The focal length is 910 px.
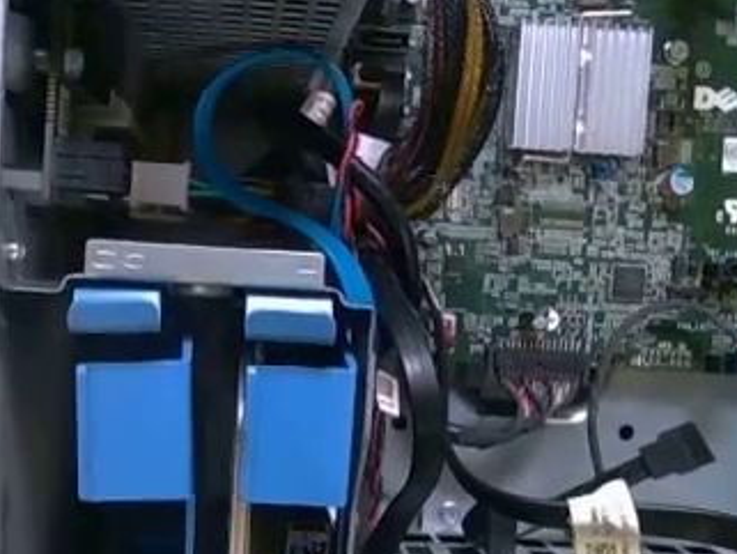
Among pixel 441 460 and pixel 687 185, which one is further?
pixel 687 185

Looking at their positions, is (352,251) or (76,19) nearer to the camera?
(76,19)

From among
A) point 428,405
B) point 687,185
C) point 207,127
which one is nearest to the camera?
point 428,405

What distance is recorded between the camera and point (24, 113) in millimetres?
171

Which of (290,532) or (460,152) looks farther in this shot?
(460,152)

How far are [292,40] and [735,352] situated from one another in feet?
0.62

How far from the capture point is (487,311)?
31.1 centimetres

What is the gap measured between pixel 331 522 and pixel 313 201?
0.294ft

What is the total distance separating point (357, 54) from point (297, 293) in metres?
0.15

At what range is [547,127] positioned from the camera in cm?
30.5

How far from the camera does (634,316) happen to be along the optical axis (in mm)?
310

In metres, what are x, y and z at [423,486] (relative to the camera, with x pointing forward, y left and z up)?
(0.208, -0.012, -0.048)

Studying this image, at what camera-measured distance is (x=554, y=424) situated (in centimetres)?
32.7

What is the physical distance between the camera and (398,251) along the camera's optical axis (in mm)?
231

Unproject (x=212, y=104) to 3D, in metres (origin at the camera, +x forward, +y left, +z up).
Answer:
(0.224, 0.039, 0.042)

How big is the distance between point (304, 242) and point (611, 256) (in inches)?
5.47

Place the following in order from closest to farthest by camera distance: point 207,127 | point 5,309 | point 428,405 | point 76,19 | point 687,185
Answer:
point 5,309 < point 76,19 < point 428,405 < point 207,127 < point 687,185

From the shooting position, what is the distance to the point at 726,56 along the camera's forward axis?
1.049ft

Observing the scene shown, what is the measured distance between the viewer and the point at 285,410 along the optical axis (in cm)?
16.6

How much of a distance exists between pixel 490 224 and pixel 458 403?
62 millimetres

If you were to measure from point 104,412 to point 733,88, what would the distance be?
24.8 cm

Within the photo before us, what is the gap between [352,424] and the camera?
0.17 metres

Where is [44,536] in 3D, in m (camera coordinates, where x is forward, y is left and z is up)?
(0.210, 0.079, -0.063)
